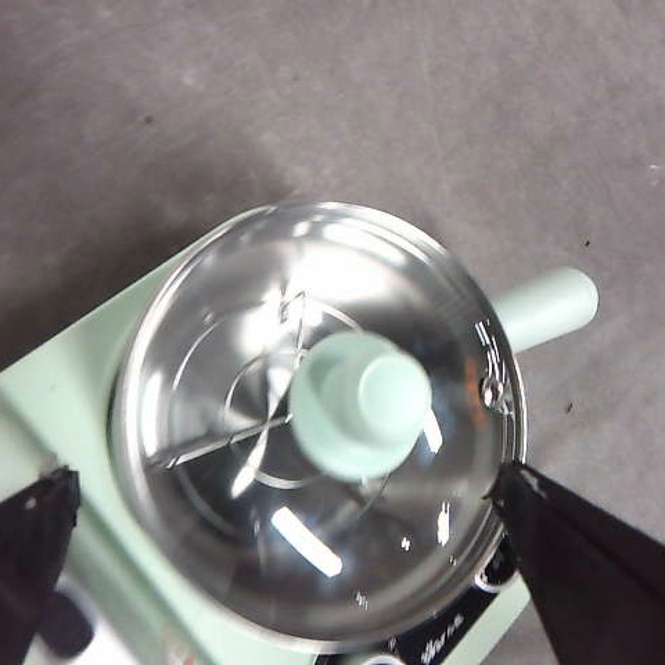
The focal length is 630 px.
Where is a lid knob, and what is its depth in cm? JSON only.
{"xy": [363, 413], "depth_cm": 18.8}
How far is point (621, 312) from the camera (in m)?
0.468
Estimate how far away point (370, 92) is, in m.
0.435
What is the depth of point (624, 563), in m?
0.083
